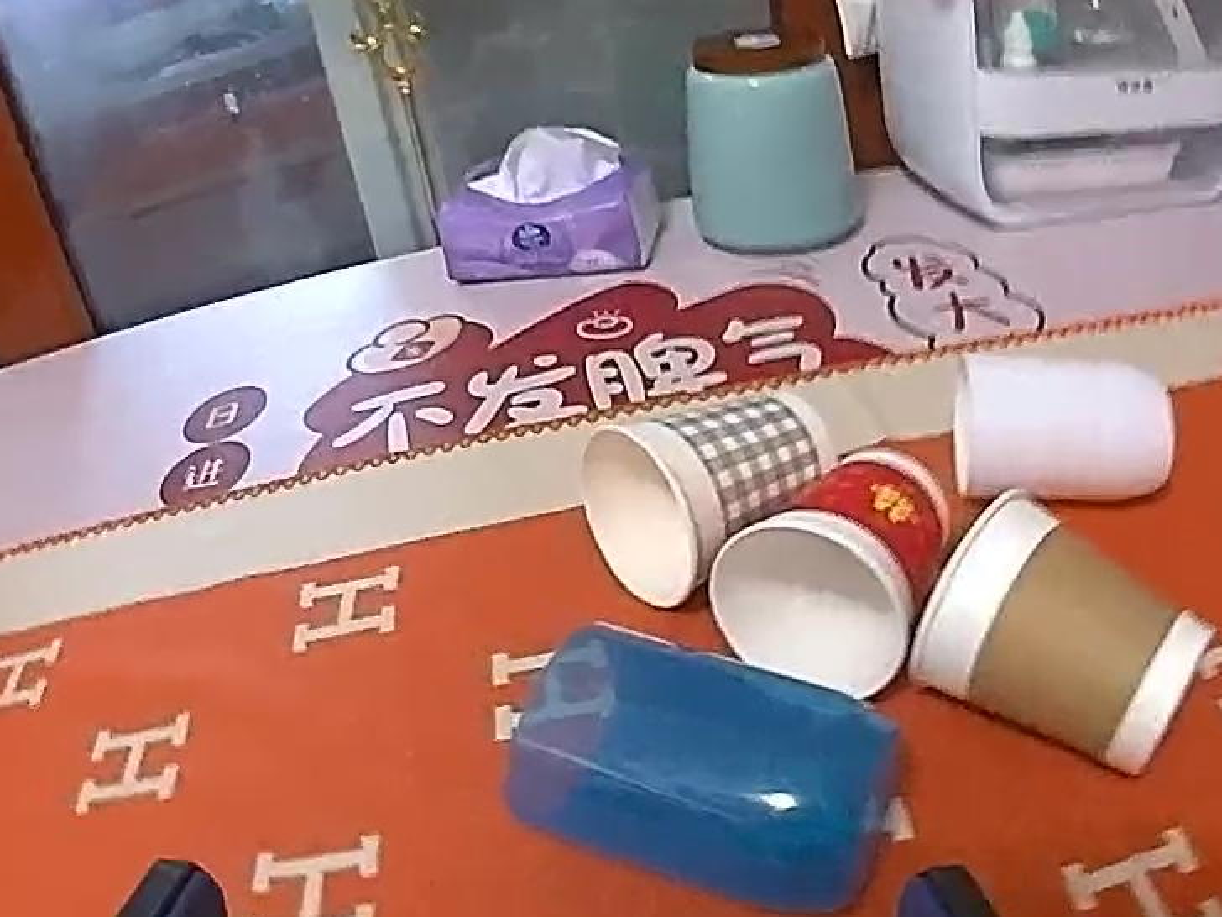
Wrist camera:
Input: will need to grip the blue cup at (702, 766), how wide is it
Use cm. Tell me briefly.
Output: To grasp the blue cup at (702, 766), the gripper must open about 6.8 centimeters.
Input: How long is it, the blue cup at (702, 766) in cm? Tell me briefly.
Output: Taking its longest dimension, the blue cup at (702, 766) measures about 11.6 centimeters.
